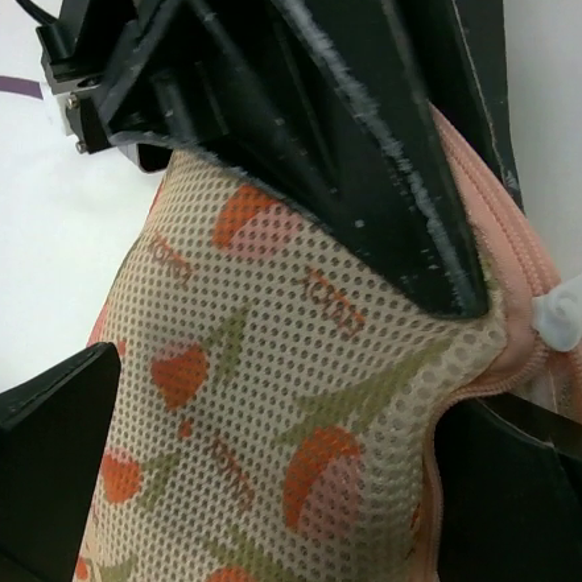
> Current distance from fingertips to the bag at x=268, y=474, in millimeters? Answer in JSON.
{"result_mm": 38}
